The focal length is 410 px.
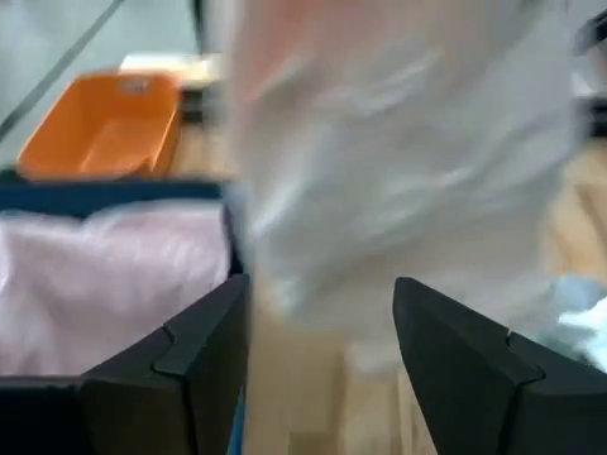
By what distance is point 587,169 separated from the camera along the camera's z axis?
0.526 meters

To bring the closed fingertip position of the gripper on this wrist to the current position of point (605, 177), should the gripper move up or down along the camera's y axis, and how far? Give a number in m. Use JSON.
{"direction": "up", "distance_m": 0.082}

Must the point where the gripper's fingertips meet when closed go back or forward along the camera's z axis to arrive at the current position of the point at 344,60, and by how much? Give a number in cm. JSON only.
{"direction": "forward", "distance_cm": 3.7}

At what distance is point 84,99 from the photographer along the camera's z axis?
0.541 m

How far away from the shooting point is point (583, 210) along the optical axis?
48.3 cm

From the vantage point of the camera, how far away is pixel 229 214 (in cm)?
32.2

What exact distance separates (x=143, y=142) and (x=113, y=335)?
13.82 inches

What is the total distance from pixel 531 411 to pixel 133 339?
0.279 meters

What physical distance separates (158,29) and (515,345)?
2.983 m

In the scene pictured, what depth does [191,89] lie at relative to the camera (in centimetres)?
63.4

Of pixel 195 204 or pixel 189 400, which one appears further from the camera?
pixel 195 204

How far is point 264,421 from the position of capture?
13.11 inches

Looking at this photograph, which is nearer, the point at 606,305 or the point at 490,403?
the point at 490,403

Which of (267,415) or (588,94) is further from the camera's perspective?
(588,94)

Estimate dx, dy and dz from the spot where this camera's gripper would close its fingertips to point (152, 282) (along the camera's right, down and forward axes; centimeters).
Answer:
(-11.3, 1.9, 17.6)

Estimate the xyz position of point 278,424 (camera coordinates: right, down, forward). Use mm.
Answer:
(-20, 161, 332)

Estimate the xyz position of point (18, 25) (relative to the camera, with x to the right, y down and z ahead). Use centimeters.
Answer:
(-198.1, -140.2, 274.0)

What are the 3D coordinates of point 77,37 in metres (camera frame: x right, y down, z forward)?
(-1.482, -1.249, 2.609)

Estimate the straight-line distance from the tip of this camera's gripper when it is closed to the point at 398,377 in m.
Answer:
0.281

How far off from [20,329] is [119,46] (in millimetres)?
2698

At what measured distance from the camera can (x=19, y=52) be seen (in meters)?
2.486

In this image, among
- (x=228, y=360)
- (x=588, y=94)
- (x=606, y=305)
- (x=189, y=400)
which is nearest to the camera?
(x=189, y=400)

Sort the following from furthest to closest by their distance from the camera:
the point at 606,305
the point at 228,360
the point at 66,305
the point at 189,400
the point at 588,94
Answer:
1. the point at 588,94
2. the point at 606,305
3. the point at 66,305
4. the point at 228,360
5. the point at 189,400

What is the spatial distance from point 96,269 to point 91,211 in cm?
8.2

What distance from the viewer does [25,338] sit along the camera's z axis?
0.228 m

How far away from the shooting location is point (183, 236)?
1.034 feet

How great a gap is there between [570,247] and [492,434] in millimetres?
461
